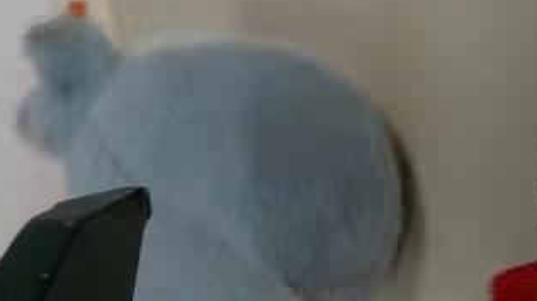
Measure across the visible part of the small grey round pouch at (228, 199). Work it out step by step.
Physical span ≈ 7.4 cm
Endpoints: (65, 175), (402, 225)
Span in the image = sqrt((402 - 65)^2 + (225 - 175)^2) = 341 px
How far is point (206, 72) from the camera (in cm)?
13.7
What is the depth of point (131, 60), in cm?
14.0
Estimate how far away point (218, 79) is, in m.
0.137
